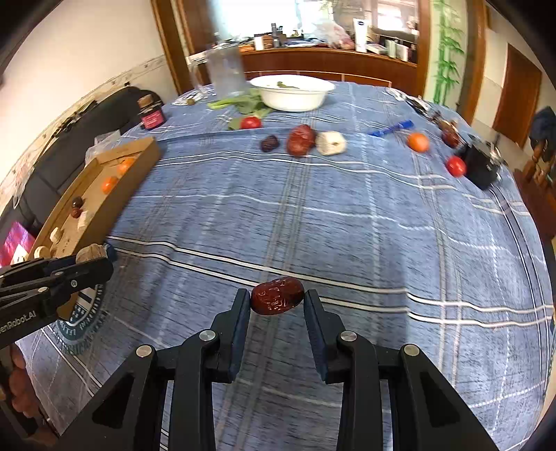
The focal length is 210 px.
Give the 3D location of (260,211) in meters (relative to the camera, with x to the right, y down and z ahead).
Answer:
(-0.014, -0.027, 0.204)

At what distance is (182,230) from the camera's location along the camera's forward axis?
0.201 metres

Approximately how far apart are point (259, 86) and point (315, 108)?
4.26 inches

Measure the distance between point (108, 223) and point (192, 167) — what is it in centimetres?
14.0

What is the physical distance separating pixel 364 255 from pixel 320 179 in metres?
0.101

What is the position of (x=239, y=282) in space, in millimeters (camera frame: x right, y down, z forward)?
(-27, 34, 163)

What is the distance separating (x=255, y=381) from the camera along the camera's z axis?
0.387 feet

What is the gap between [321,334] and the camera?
3.16 inches

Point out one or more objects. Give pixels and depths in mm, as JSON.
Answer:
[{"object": "pen", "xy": [391, 128], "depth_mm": 275}]

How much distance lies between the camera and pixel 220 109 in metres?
0.393

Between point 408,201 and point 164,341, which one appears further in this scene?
point 408,201

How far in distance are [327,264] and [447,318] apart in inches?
4.45

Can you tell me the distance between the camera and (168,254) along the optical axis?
0.609 feet

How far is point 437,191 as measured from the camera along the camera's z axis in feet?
0.624

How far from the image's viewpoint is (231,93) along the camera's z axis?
38.7cm

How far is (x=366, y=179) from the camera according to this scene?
214 millimetres

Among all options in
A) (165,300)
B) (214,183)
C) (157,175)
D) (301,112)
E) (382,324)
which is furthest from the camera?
(301,112)
